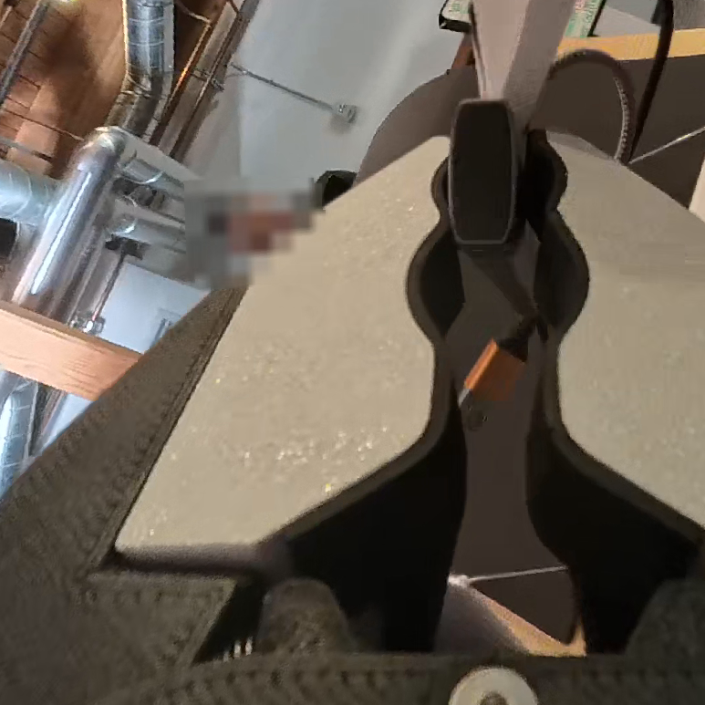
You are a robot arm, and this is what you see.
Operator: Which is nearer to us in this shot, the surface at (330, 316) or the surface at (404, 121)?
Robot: The surface at (330, 316)
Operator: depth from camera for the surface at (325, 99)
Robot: About 182.8 inches
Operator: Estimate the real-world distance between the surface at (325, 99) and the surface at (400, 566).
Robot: About 191.8 inches
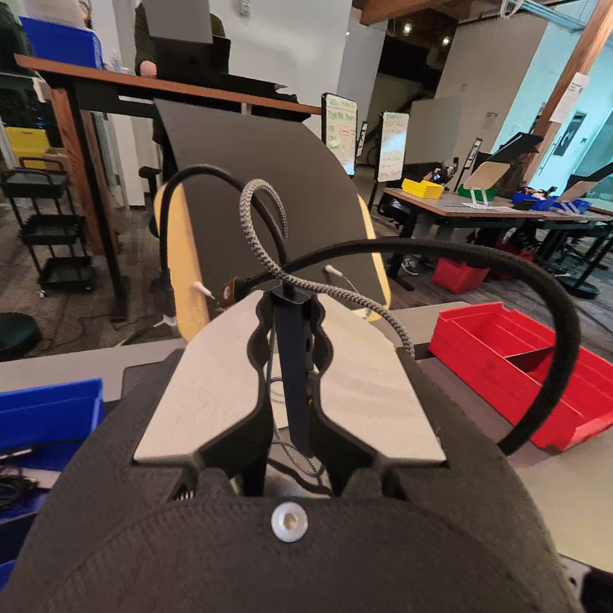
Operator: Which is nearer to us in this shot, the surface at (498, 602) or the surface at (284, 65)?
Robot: The surface at (498, 602)
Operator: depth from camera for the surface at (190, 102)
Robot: About 51.6 inches
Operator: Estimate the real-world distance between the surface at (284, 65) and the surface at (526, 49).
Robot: About 177.8 inches
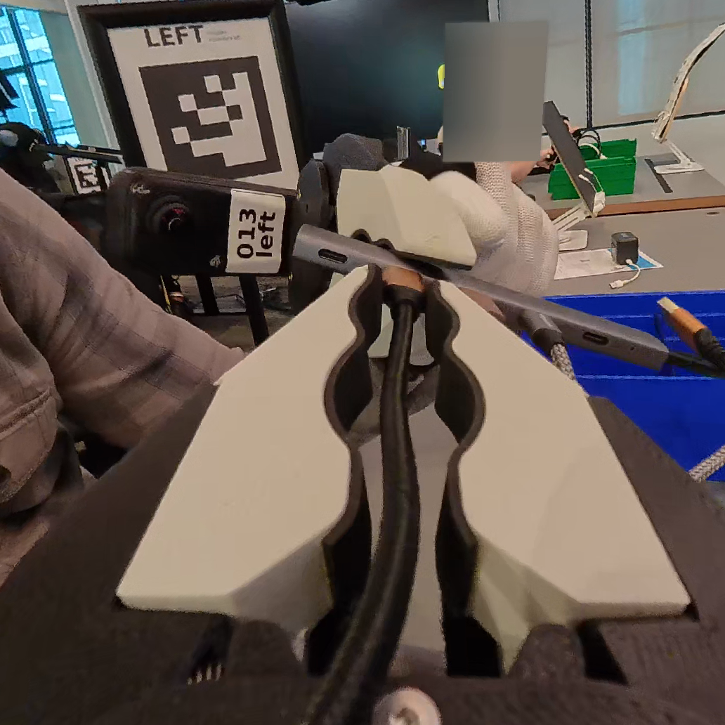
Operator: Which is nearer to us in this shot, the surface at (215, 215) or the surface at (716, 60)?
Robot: The surface at (215, 215)
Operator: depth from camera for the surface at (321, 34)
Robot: About 143.0 inches
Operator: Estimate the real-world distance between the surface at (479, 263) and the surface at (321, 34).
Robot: About 159.2 inches
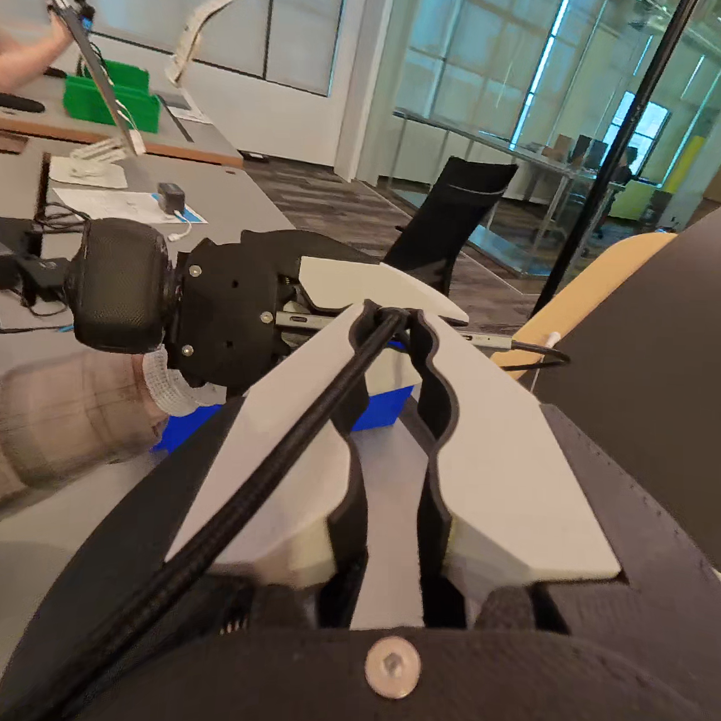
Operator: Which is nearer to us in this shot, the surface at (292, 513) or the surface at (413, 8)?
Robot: The surface at (292, 513)
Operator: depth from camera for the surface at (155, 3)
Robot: About 158.4 inches
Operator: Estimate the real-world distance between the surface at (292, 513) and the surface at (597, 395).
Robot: About 13.0 inches
